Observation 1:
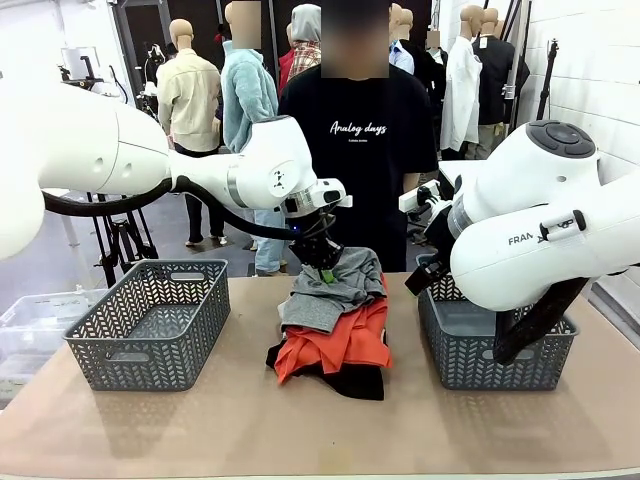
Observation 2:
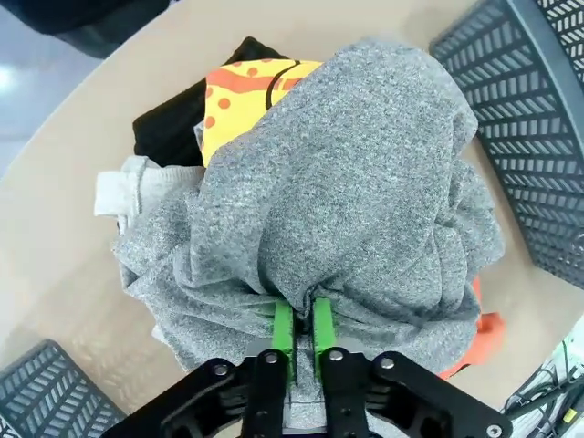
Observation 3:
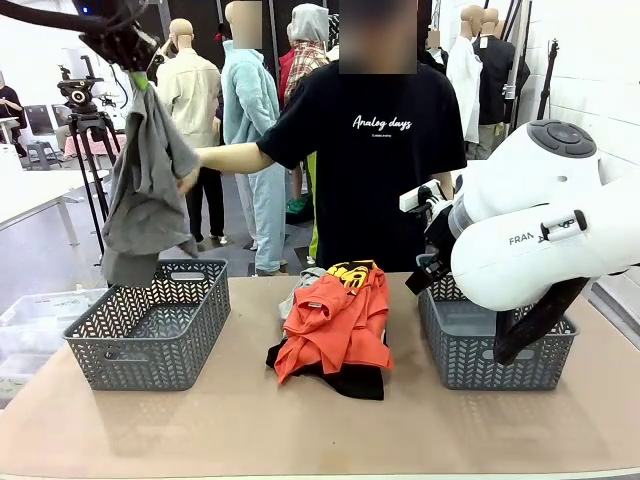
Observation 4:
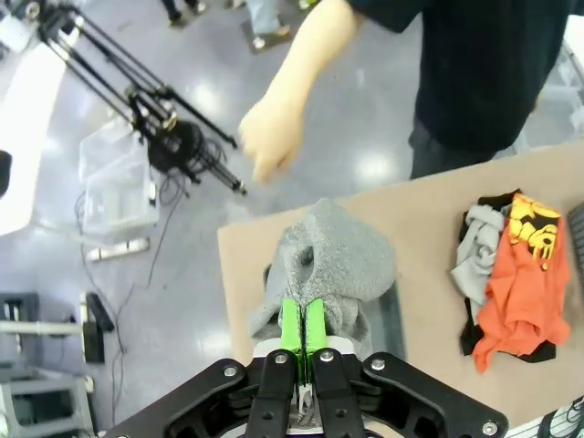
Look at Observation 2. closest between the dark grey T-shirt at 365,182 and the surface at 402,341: dark grey T-shirt at 365,182
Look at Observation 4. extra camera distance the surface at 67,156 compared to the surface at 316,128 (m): 0.532
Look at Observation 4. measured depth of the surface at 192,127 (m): 1.944
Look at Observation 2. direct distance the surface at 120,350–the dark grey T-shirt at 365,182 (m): 0.281
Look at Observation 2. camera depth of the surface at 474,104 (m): 0.246
